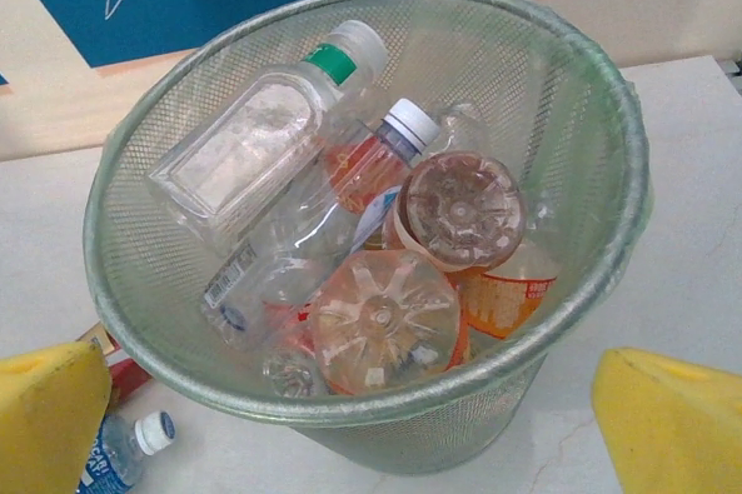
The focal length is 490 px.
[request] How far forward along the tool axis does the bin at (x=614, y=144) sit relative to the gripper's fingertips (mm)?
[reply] 127
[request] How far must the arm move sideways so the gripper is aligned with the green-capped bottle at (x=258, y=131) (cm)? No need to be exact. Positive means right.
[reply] -5
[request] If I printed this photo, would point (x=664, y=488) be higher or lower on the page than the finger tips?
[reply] lower
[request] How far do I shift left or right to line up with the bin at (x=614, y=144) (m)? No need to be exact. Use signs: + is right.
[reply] 0.11
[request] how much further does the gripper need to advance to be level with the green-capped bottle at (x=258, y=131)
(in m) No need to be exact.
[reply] 0.18
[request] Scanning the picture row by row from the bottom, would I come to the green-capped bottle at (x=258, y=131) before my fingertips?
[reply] no
